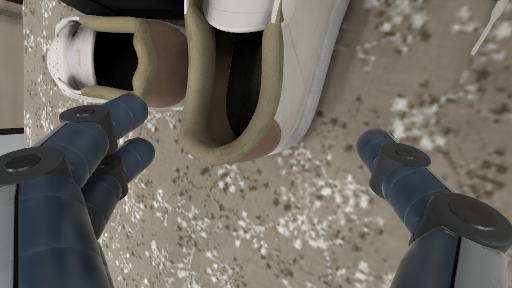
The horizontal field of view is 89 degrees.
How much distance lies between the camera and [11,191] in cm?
5.8

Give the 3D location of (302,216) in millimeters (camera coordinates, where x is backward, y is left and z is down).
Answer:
(-246, -44, 69)

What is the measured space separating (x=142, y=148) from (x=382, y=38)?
0.18 meters

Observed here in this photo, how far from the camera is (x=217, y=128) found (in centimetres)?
22.9

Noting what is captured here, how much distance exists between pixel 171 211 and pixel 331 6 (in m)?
0.29

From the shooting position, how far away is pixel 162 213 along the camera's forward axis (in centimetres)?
34.9

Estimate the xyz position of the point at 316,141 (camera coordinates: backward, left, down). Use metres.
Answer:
(-0.230, -0.054, -0.002)

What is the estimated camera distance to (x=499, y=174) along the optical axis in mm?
171

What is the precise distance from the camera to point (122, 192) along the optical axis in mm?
112

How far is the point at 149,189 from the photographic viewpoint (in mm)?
356

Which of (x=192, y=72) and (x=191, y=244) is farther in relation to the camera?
(x=191, y=244)

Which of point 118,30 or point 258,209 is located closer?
point 118,30

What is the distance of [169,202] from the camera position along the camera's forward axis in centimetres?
33.8

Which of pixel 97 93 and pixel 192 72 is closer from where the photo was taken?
pixel 192 72

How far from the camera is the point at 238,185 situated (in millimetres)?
280

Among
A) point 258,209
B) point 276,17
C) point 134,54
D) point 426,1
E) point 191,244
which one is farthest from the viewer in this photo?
point 191,244

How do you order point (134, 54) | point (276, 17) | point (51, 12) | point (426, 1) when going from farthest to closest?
point (51, 12) → point (134, 54) → point (426, 1) → point (276, 17)

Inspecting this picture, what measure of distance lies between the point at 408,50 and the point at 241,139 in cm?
13.7

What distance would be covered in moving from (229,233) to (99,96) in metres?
0.19

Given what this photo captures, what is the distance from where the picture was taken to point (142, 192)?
0.36 meters

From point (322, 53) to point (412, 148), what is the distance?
0.11m

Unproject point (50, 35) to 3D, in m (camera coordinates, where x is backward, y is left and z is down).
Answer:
(-0.435, 0.344, -0.182)

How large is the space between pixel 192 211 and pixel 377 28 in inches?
10.61
